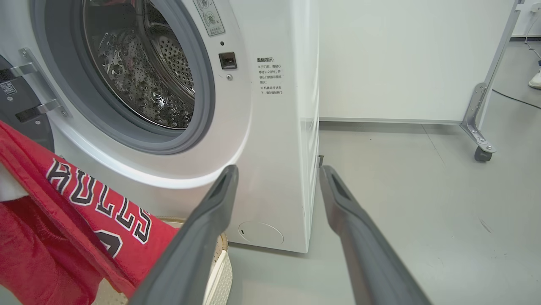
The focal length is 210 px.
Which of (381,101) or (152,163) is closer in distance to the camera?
(152,163)

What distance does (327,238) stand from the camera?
521 millimetres

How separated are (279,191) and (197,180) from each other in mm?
165

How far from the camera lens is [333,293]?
0.414 meters

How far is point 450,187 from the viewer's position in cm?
59.1

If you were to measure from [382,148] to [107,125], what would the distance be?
2.813 ft

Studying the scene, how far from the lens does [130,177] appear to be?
1.428ft

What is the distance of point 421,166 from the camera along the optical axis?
2.258 ft

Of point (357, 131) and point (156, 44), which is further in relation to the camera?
point (357, 131)

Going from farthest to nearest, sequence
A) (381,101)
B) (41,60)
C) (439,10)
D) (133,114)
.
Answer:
(381,101)
(439,10)
(133,114)
(41,60)

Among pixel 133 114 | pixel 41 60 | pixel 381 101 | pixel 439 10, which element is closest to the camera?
pixel 41 60

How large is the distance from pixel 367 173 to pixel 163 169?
0.612 meters

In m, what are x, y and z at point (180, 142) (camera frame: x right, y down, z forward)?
(-0.158, -0.045, 0.361)

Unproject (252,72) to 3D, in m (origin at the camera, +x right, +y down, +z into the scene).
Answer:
(-0.021, -0.114, 0.247)

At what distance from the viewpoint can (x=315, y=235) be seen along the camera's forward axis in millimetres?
534

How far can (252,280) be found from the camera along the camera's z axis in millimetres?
462

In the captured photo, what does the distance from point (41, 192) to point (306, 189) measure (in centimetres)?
35.4

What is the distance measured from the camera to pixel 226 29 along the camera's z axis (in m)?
0.238

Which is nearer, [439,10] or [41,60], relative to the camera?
[41,60]

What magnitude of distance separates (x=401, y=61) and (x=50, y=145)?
3.174 ft

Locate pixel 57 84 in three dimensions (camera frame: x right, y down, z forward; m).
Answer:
(-0.387, -0.152, 0.357)

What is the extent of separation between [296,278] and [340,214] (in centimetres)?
43.1

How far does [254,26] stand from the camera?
21.8cm
